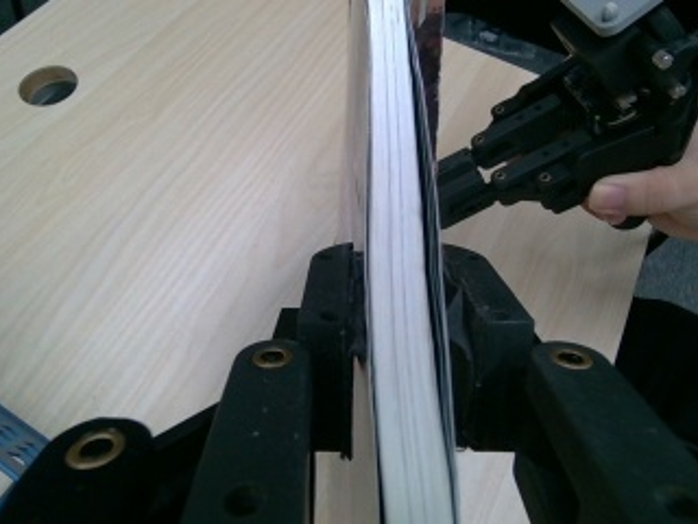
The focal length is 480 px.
### Relative to the point at (644, 55), how far back does the point at (662, 380) sit? Round it.
17cm

### The point at (688, 280) or the point at (53, 127): which one is nearer the camera?
the point at (53, 127)

### Guess how far the point at (531, 356) is from the lens. Round it.
7cm

### The point at (542, 332) is how far from the camera? Round it.
33cm

### Estimate the distance between the camera and the point at (524, 225). Round it.
37cm

